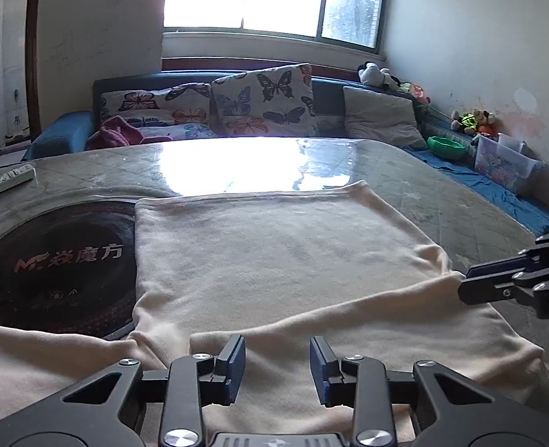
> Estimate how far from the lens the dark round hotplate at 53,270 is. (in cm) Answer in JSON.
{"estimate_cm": 24.4}
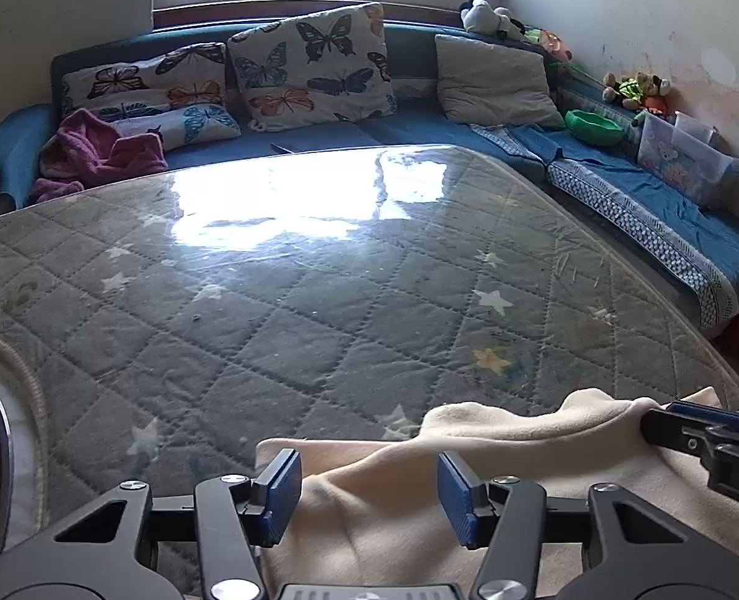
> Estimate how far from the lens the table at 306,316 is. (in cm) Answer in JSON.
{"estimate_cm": 28.3}
